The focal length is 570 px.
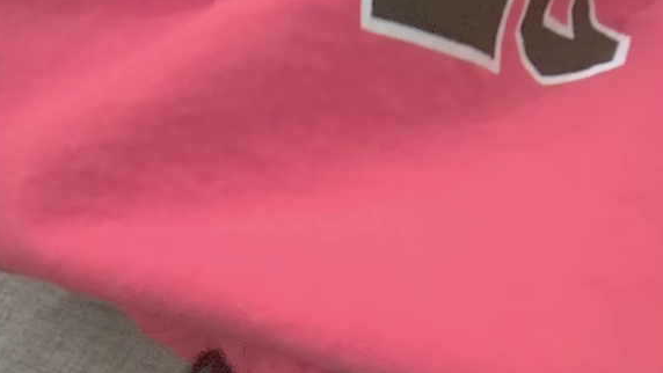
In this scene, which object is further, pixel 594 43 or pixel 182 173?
pixel 594 43

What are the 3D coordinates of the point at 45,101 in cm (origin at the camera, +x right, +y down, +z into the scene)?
(-6.0, -1.8, 12.2)

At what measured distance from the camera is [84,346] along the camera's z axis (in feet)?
0.377

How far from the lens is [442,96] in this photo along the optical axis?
0.487 ft

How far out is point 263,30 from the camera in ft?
0.430

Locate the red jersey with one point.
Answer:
(470,239)

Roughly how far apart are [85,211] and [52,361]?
1.39 inches

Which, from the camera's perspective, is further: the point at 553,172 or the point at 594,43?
the point at 594,43

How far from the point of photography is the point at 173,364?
11.1cm

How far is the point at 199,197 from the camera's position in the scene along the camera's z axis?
0.116 m

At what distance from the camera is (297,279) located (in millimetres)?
97

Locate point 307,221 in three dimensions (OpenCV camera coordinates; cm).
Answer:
(-0.5, 0.7, 11.5)

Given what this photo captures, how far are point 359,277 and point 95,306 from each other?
64 millimetres

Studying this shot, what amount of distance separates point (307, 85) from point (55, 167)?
5.6 centimetres

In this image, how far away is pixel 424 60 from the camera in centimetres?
14.6

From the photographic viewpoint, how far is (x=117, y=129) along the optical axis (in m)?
0.114

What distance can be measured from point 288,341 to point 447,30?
9.3 centimetres

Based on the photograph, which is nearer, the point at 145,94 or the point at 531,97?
the point at 145,94
